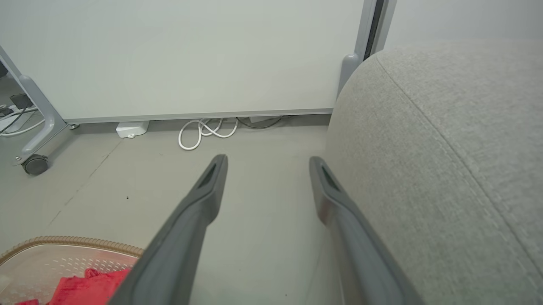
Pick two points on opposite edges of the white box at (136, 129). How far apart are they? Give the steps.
Physical size: about 10.1 cm
Edges: (116, 130), (147, 129)
Apparent size = sqrt((147 - 116)^2 + (130 - 129)^2) = 31 px
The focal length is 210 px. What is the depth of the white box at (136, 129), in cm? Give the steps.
Depth = focal length * physical size / apparent size = 210 * 10.1 / 31 = 68.4 cm
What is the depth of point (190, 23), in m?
0.492
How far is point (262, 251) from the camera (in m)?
0.419
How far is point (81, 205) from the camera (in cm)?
52.0
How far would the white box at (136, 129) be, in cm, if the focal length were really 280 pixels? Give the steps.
Depth = focal length * physical size / apparent size = 280 * 10.1 / 31 = 91.2 cm
